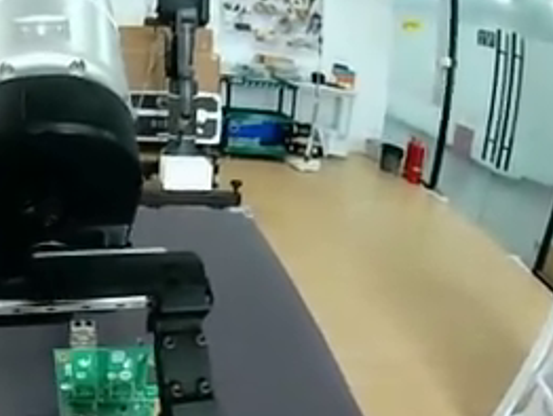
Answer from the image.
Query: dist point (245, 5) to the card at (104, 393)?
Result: 4.05 m
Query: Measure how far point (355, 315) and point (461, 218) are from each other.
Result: 2.12 m
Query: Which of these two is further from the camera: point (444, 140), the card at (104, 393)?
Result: point (444, 140)
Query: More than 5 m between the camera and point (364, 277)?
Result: nope
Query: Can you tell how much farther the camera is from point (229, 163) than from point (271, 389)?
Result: 3.31 m
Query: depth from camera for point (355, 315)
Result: 1.96 m
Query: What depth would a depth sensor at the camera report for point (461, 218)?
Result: 3.62 m
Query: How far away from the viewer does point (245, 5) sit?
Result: 3.80 m
